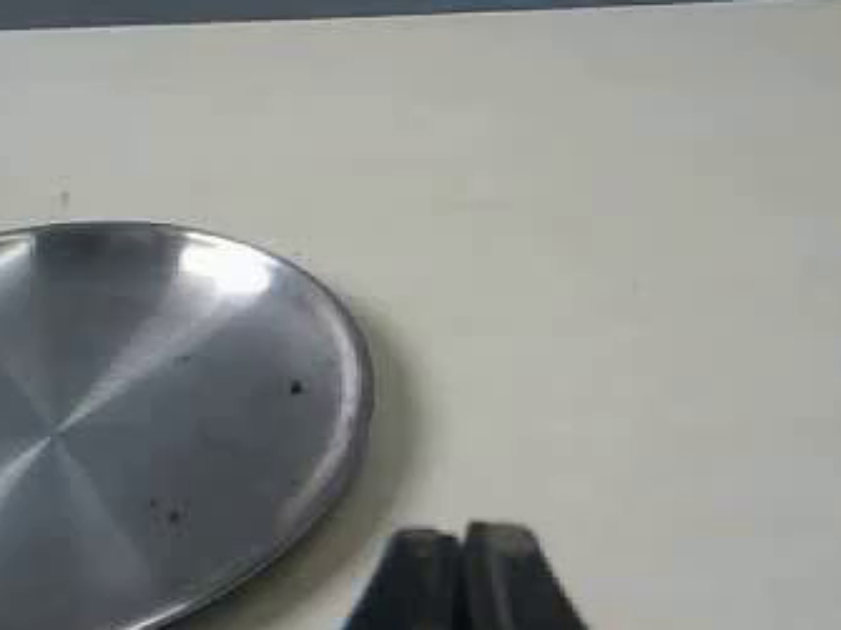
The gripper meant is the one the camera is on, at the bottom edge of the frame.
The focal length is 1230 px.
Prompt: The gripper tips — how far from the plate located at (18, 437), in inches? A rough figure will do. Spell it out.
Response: Twelve inches.

